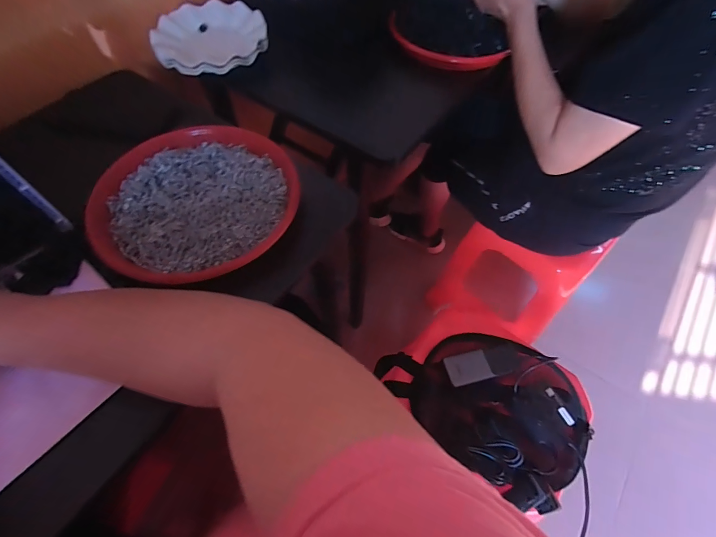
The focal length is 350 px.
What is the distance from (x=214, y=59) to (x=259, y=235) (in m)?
0.351

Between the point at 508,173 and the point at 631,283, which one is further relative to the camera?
the point at 631,283

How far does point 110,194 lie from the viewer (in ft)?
1.401

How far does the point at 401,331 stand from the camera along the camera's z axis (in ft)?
4.191

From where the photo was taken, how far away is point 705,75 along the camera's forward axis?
1.152ft

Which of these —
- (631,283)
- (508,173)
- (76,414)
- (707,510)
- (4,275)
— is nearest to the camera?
(76,414)

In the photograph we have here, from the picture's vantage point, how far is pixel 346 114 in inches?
27.42

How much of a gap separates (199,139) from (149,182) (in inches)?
3.56

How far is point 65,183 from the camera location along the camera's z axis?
0.592 metres

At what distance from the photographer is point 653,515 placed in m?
0.935

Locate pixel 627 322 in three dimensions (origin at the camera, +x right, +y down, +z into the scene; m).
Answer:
(0.976, 0.194, 1.223)

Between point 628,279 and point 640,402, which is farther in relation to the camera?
point 628,279

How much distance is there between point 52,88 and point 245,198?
66.1cm

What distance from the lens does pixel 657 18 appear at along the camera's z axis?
1.187 ft

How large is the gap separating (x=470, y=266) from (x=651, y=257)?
974mm

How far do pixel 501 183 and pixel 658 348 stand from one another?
3.059 ft

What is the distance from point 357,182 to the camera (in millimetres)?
720

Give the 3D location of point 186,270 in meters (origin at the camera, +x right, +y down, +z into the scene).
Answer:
(-0.186, 0.003, 0.380)

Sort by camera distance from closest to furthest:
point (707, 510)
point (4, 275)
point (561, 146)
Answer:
1. point (4, 275)
2. point (561, 146)
3. point (707, 510)

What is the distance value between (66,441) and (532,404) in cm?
58.9

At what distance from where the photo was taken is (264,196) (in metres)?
0.430

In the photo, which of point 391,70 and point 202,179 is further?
point 391,70

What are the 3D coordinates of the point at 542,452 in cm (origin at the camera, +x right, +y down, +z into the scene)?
(29.5, 29.4, 54.0)
